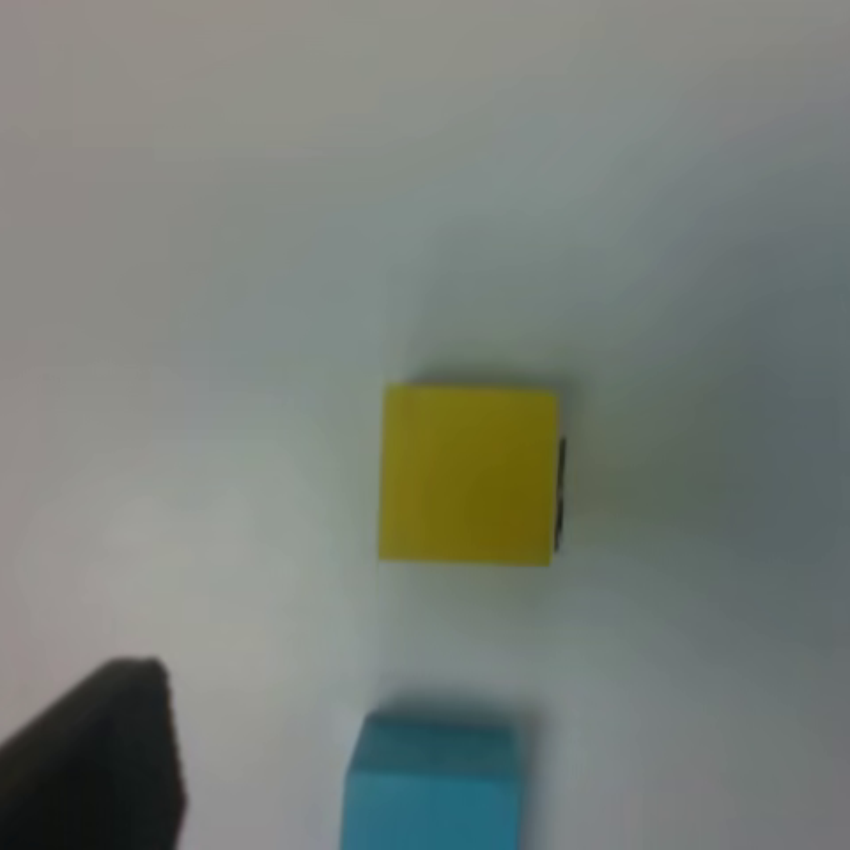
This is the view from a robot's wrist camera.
[INFO] gripper lateral delta to the sky-blue block located at (x=431, y=787) (centimeters; use signs: + is left): 1.4
[INFO] the sky-blue block located at (x=431, y=787) forward separation from the jaw tips along the tool axis (centimeters): 9.7
[INFO] in-hand camera vertical offset from the gripper axis to the sky-blue block located at (x=431, y=787) (centimeters; count up as positive): -9.7
